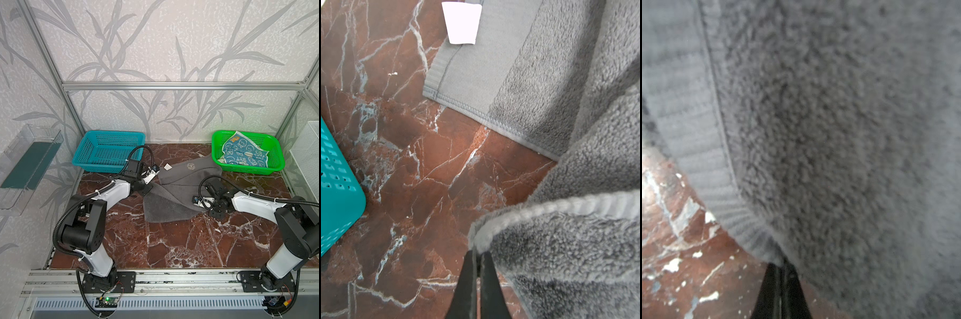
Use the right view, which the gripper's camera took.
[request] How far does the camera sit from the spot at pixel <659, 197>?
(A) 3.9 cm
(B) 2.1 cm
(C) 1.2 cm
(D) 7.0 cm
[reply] D
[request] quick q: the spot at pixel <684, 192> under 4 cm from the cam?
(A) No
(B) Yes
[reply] A
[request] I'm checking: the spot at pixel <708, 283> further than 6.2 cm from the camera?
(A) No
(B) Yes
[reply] B
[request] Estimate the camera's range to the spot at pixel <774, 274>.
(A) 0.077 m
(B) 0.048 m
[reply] A
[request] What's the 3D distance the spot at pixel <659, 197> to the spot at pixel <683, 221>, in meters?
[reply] 0.015 m
